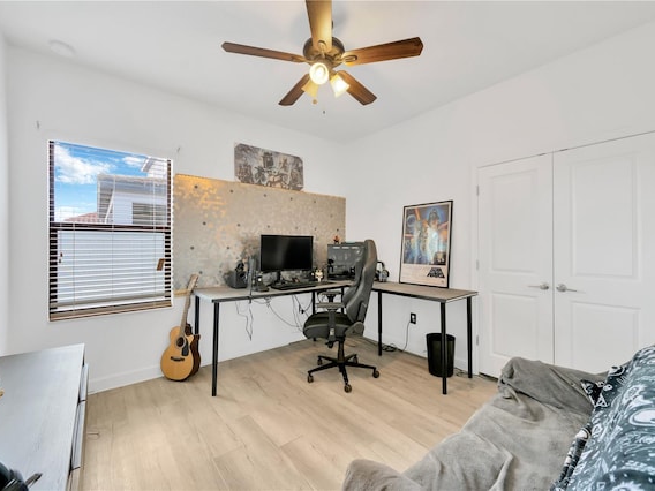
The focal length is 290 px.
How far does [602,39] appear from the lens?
2027 mm

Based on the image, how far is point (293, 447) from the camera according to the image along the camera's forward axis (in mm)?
1797

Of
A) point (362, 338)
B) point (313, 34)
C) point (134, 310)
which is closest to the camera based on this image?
point (313, 34)

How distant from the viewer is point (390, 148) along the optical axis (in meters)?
3.63

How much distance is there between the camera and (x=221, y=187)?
3.11m

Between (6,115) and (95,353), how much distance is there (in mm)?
1911

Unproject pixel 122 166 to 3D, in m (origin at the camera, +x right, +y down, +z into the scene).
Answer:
(-1.83, -0.71, 2.62)

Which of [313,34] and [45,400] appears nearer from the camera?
[45,400]

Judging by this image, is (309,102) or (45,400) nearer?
(45,400)

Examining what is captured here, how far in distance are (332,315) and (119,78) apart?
9.26 ft

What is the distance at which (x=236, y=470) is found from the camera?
1.63m

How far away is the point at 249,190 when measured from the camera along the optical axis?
330 centimetres

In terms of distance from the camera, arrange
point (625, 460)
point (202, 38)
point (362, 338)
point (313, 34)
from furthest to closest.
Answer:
point (362, 338), point (202, 38), point (313, 34), point (625, 460)

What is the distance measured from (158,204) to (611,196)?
379 cm

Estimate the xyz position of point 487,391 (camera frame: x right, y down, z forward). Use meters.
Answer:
(1.41, 1.28, 2.45)

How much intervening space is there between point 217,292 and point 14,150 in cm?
181

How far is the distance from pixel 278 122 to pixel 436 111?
1.82 m

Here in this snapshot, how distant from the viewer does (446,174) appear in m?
3.04

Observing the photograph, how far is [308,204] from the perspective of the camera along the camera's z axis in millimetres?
3798

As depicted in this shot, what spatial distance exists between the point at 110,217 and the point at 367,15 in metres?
2.59

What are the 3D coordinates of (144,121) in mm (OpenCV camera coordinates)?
(-1689, -1150, 2709)

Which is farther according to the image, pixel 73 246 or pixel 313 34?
pixel 73 246

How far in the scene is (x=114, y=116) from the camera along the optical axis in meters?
2.57
